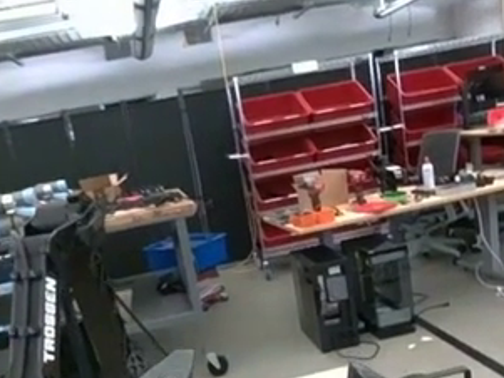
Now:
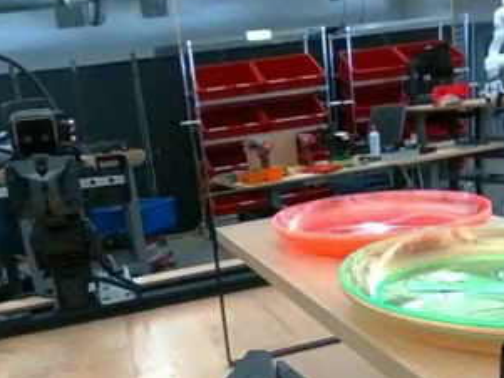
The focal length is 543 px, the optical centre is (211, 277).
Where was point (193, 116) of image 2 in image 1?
[241, 149]
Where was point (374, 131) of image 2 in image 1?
[427, 163]
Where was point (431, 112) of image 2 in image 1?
[486, 137]
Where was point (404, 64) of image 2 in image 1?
[456, 84]
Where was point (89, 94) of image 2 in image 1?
[139, 131]
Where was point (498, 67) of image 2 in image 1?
out of view
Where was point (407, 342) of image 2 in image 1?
out of view
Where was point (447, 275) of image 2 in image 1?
out of view
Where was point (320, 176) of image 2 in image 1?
[373, 216]
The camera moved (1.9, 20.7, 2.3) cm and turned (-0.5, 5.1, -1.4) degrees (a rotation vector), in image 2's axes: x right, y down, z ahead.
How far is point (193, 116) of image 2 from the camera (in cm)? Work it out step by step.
In image 1: (241, 149)
Lens distortion: small
With the camera's turn undone = (241, 149) rotated by (0.5, -5.1, 1.4) degrees = (196, 144)
Parallax in y = 144 − 116 = 28 px
Pixels from centre = 144 − 277 = -133 px
Depth = (focal length × move down − pixels from centre × move ahead) / parallax = (543 × 20.7 − (-133) × 2.3) / 28 = (11240.1 − (-305.9)) / 28 = 11546 / 28 = 412.4 cm
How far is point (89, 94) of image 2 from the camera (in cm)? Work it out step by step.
In image 1: (139, 131)
Lens distortion: small
With the camera's turn undone = (139, 131) rotated by (0.5, -5.1, 1.4) degrees = (93, 121)
Parallax in y = 121 − 94 = 27 px
Pixels from centre = 121 − 277 = -156 px
Depth = (focal length × move down − pixels from centre × move ahead) / parallax = (543 × 20.7 − (-156) × 2.3) / 27 = (11240.1 − (-358.8)) / 27 = 11598.9 / 27 = 429.6 cm
